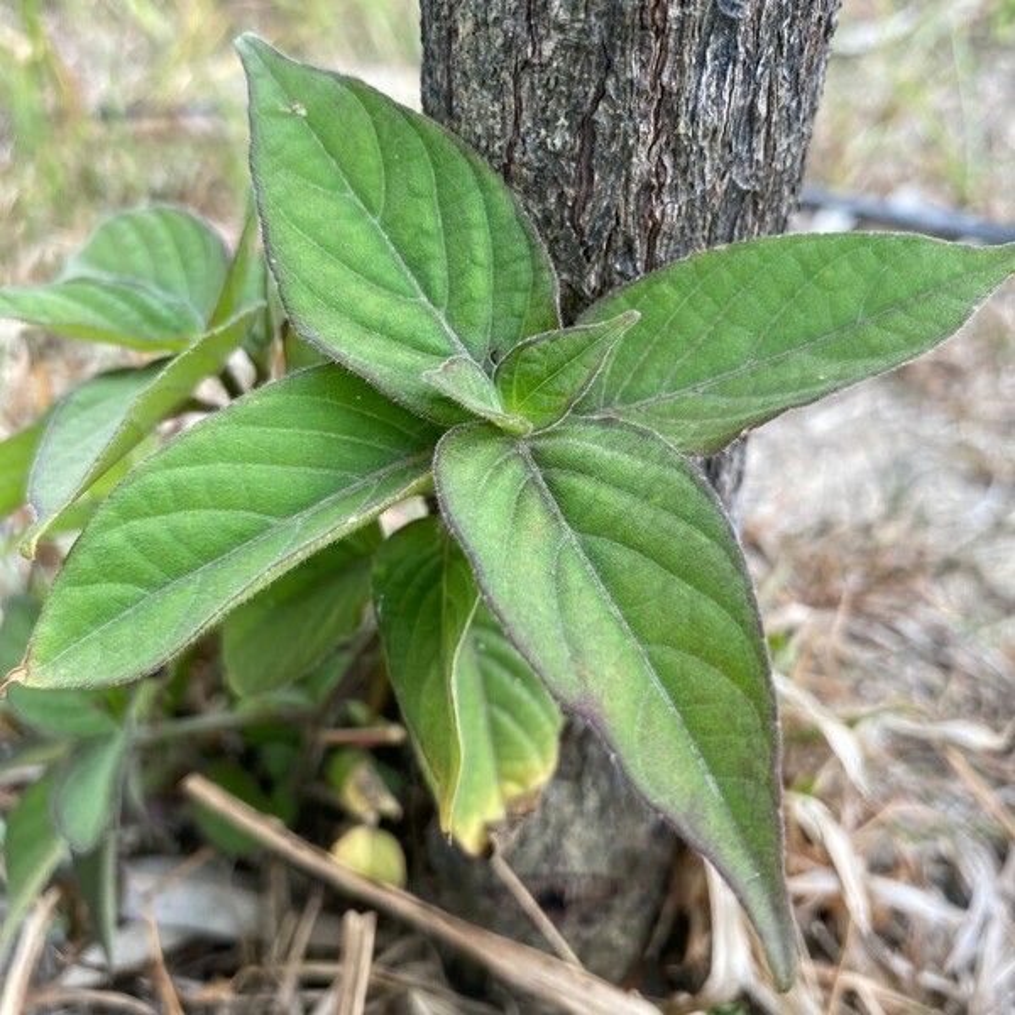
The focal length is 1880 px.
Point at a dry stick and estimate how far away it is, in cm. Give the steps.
Location: (430, 917)
Edges: (183, 785), (657, 1012)
Span in pixels = sqrt((657 - 183)^2 + (1012 - 785)^2) = 526 px
Actual span: about 12.0 cm
Distance = focal length * actual span / span in pixels = 1880 * 12.0 / 526 = 42.9 cm
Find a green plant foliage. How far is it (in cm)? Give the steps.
Location: (638, 628)
Edges: (481, 425), (790, 973)
Span in pixels = sqrt((790 - 481)^2 + (973 - 425)^2) = 629 px
Actual span: about 9.8 cm
Distance = focal length * actual span / span in pixels = 1880 * 9.8 / 629 = 29.3 cm
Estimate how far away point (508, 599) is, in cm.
28.8
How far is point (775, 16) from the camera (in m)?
0.325
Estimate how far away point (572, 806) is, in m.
0.425
